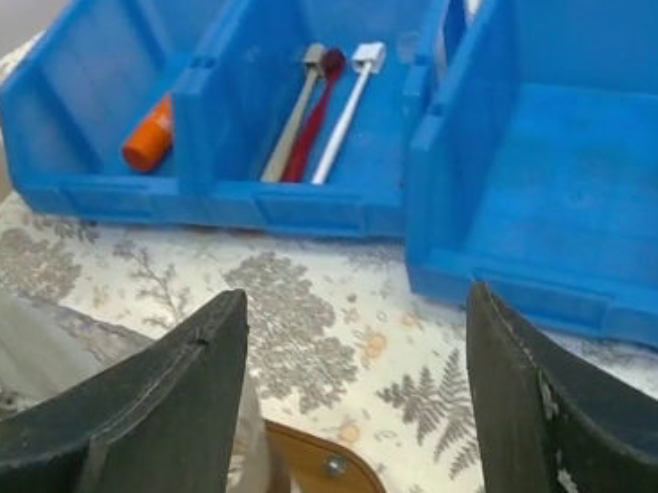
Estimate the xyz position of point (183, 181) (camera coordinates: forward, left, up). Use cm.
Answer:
(46.7, 9.5, 4.3)

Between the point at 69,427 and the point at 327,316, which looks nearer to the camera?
the point at 69,427

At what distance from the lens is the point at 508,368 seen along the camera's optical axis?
10.6cm

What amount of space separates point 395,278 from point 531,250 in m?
0.09

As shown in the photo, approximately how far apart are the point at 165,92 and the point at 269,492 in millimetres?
436

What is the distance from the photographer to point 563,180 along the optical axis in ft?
1.55

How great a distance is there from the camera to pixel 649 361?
38.4cm

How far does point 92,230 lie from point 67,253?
2.5 centimetres

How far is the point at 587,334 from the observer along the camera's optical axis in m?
0.38

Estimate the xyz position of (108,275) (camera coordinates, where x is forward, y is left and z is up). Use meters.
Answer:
(0.518, 0.159, -0.020)

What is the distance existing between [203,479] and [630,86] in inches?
19.07

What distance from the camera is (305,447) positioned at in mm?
372

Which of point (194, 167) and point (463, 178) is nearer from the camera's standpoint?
point (463, 178)

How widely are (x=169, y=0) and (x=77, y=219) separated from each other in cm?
21.7

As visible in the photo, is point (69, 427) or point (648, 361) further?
point (648, 361)

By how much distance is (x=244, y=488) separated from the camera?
0.27 m

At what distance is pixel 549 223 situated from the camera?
0.45 m

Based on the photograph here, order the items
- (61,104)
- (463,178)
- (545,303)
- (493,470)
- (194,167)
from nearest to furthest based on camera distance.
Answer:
(493,470) < (545,303) < (463,178) < (194,167) < (61,104)

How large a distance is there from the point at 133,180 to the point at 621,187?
33.1 centimetres

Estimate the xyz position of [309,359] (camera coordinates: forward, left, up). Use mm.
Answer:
(435, 12, -69)

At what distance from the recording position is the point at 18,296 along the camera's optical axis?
0.939ft

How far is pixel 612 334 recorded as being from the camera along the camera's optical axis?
37.0 centimetres

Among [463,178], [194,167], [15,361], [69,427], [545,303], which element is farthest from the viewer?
[194,167]
